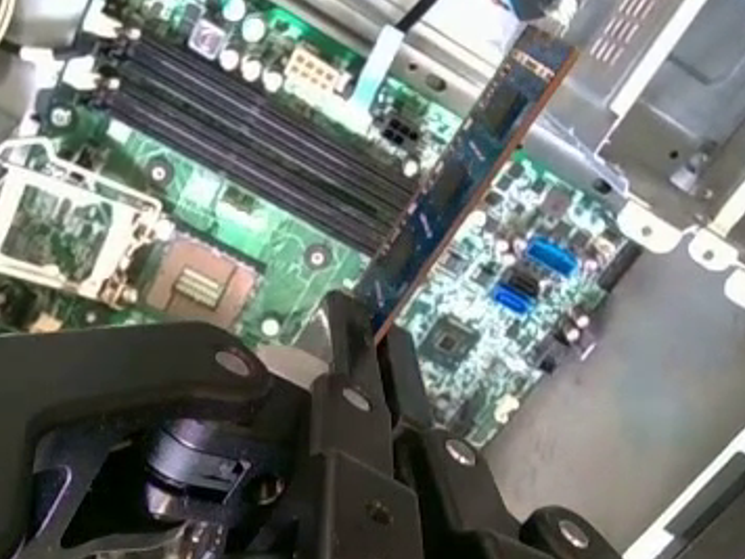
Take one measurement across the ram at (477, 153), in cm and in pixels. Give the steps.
Physical size: about 5.6 cm
Edges: (375, 310), (554, 37)
Size in the image = sqrt((554 - 375)^2 + (310 - 37)^2) = 326 px
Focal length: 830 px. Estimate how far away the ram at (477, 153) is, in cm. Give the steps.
Depth = focal length * physical size / size in the image = 830 * 5.6 / 326 = 14.3 cm
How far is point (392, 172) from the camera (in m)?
0.333
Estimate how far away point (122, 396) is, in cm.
9.5
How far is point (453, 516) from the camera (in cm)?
10.9
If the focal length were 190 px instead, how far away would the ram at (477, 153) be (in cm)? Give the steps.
Depth = focal length * physical size / size in the image = 190 * 5.6 / 326 = 3.3 cm
